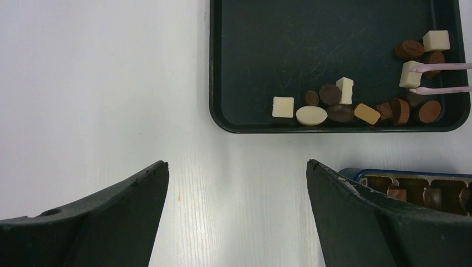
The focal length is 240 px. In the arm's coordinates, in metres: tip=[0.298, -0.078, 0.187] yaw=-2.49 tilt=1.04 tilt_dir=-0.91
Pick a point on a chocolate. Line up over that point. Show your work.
Chocolate: at (339, 111)
Going straight down, the gripper lands at: (239, 168)
Gap right in the image ≈ 0.132 m
Gap up in the image ≈ 0.073 m
Image right, in the arm's axes = (cos(yaw), sin(yaw)) = (cos(-2.49), sin(-2.49)) = (-0.795, -0.606)
Image up, in the arm's axes = (-sin(yaw), cos(yaw)) = (0.606, -0.795)
Move = gap right × image right + gap up × image up = 0.132 × (-0.795, -0.606) + 0.073 × (0.606, -0.795) = (-0.061, -0.138) m
Target = tip + move = (0.298, -0.078) + (-0.061, -0.138) = (0.237, -0.216) m
Length of the move = √((-0.061)² + (-0.138)²) = 0.151 m
Lined up already (within 0.02 m)? 0.151 ≥ 0.02, so no
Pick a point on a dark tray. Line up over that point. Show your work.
Dark tray: at (294, 44)
Going straight down, the gripper lands at: (239, 168)
Gap right in the image ≈ 0.080 m
Gap up in the image ≈ 0.177 m
Image right, in the arm's axes = (cos(yaw), sin(yaw)) = (cos(-2.49), sin(-2.49)) = (-0.795, -0.606)
Image up, in the arm's axes = (-sin(yaw), cos(yaw)) = (0.606, -0.795)
Move = gap right × image right + gap up × image up = 0.080 × (-0.795, -0.606) + 0.177 × (0.606, -0.795) = (0.044, -0.189) m
Target = tip + move = (0.298, -0.078) + (0.044, -0.189) = (0.342, -0.267) m
Length of the move = √(0.044² + (-0.189)²) = 0.194 m
Lined up already (within 0.02 m)? 0.194 ≥ 0.02, so no
